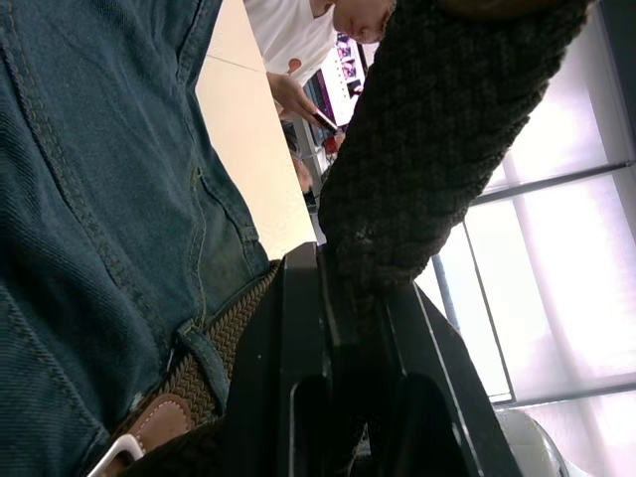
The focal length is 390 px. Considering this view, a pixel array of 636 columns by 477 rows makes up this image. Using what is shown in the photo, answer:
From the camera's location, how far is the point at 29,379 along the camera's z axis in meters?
0.106

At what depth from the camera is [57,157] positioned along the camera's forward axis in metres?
0.134

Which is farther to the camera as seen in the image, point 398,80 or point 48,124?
point 48,124

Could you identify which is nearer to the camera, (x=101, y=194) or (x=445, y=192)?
(x=445, y=192)

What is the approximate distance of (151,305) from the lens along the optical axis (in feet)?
0.547

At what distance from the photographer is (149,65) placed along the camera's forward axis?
0.678ft

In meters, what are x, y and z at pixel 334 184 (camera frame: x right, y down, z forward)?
(0.003, -0.010, 0.071)

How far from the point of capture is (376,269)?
66 millimetres

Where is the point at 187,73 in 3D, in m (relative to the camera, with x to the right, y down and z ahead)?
(-0.083, -0.106, 0.251)

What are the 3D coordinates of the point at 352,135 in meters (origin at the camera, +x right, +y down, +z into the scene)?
(0.006, -0.018, 0.069)

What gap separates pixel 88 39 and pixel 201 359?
0.490ft

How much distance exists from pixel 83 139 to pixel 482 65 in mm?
148

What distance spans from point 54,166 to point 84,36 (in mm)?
67

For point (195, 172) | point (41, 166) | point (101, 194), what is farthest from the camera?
point (195, 172)

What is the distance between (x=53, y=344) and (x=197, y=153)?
0.162 metres

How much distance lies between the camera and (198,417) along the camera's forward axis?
17.2 cm

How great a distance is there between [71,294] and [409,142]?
118mm

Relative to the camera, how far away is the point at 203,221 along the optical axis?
0.234 m

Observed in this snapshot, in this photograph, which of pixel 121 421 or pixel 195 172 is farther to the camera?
pixel 195 172

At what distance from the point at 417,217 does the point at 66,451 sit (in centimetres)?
12.2

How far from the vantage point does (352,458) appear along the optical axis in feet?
0.222

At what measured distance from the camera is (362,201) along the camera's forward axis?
0.067 m

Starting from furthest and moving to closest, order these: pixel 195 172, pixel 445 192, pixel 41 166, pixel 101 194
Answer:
pixel 195 172
pixel 101 194
pixel 41 166
pixel 445 192
